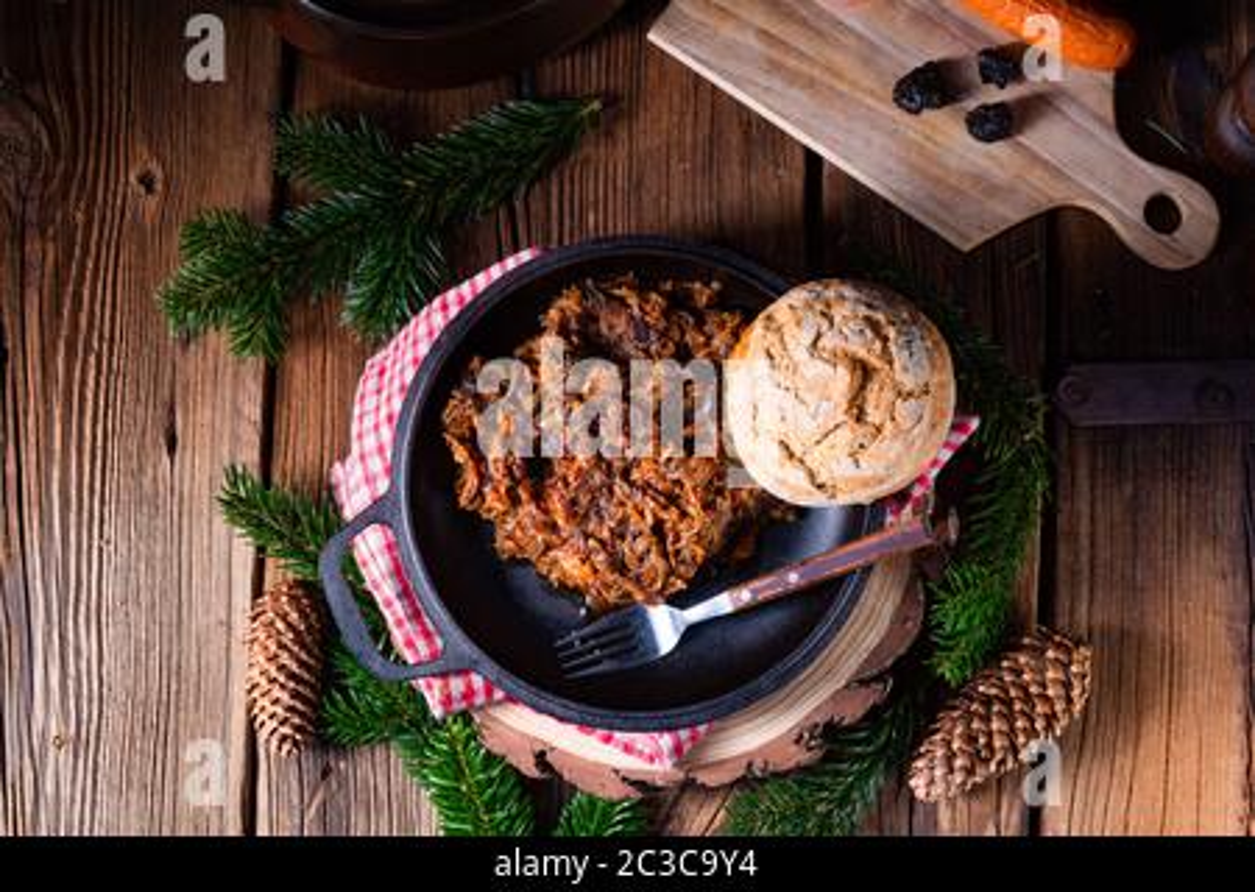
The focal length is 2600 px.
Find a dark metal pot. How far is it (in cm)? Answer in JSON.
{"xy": [534, 611], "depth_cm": 127.5}
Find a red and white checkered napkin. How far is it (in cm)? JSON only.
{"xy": [383, 544], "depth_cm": 128.2}
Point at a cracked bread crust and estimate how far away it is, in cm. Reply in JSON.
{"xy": [840, 394], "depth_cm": 115.5}
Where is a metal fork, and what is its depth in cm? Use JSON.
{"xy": [673, 623], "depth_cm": 126.2}
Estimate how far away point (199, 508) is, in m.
1.359
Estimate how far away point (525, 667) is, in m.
1.257
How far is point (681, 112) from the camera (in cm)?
136.7
